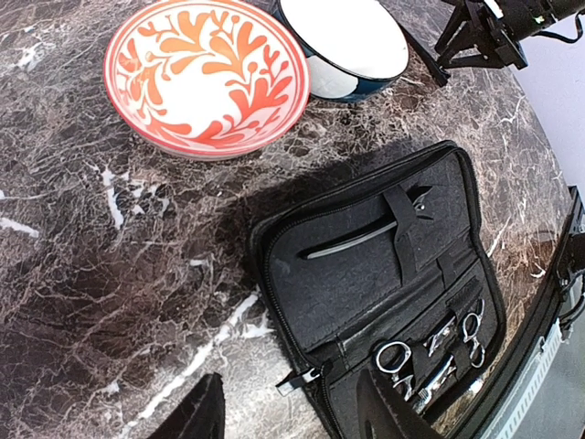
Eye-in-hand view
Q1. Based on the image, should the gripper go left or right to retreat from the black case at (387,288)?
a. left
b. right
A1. a.

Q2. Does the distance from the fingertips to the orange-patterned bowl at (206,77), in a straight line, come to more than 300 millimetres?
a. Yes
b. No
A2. b.

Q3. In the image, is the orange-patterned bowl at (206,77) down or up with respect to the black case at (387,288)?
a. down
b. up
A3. b.

